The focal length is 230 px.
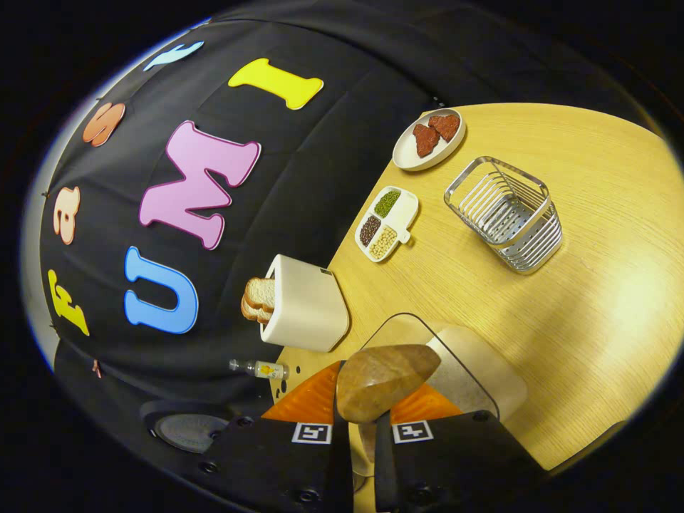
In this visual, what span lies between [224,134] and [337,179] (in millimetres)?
391

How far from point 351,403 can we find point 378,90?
0.881 meters

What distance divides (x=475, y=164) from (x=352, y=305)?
381mm

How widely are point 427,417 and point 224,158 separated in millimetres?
714

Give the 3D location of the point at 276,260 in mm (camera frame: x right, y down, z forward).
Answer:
(-148, 9, 497)

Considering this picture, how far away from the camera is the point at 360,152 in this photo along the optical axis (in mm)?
645

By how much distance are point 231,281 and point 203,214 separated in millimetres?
251

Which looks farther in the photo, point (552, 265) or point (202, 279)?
point (202, 279)

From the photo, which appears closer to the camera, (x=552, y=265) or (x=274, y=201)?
(x=552, y=265)

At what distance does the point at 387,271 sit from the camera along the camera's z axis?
408mm

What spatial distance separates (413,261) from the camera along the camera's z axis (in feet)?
1.176

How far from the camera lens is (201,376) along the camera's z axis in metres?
0.697

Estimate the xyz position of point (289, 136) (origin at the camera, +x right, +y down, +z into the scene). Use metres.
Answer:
(-0.159, -0.395, 0.568)

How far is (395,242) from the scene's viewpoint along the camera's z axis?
1.300 ft

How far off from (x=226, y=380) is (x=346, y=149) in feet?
3.596

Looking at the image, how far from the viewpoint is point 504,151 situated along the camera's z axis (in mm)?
244

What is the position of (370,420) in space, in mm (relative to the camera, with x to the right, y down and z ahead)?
(11, 79, 73)

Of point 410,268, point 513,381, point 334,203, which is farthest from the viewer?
point 334,203

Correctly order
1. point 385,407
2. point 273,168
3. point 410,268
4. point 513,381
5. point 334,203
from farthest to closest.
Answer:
point 334,203
point 273,168
point 410,268
point 513,381
point 385,407

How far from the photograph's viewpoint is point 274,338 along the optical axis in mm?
412

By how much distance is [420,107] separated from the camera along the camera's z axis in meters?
0.634

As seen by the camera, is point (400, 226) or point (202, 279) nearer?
point (400, 226)

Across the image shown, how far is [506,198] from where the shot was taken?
217 mm
